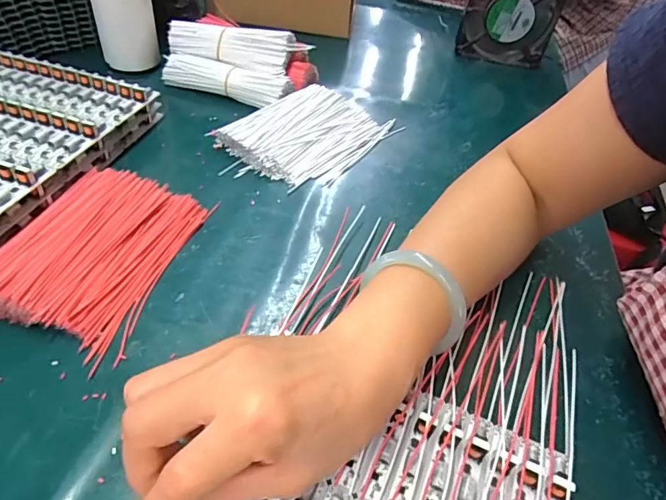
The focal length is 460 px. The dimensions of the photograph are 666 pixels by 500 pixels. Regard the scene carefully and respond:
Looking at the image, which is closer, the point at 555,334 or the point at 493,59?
the point at 555,334

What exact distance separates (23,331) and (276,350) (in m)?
0.186

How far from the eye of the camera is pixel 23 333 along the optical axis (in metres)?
0.285

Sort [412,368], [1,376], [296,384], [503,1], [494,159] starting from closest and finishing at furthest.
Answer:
[296,384]
[412,368]
[1,376]
[494,159]
[503,1]

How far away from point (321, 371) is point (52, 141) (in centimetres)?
31.6

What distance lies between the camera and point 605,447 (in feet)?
0.899

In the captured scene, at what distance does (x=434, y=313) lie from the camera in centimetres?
26.2

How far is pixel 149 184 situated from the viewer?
0.379m

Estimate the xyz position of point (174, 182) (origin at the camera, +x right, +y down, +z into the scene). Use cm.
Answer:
(-13.9, -5.9, 39.7)

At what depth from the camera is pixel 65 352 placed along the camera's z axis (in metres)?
0.279

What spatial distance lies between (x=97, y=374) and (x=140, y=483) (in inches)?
3.80

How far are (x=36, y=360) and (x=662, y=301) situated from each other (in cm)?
35.2

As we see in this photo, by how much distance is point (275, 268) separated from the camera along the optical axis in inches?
13.82

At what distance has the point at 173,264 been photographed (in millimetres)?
343

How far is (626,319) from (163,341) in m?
0.283

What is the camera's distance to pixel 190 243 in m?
0.358

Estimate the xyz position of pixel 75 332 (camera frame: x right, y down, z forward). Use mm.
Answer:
(-163, 52, 285)

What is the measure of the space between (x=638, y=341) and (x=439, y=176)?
0.241 meters

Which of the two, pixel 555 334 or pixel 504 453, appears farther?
pixel 555 334

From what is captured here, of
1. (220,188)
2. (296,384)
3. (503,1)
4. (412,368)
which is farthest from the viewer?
(503,1)

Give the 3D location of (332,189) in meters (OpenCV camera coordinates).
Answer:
(-0.001, -0.056, 0.427)

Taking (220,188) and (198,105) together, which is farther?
(198,105)

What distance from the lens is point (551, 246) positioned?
0.393 meters
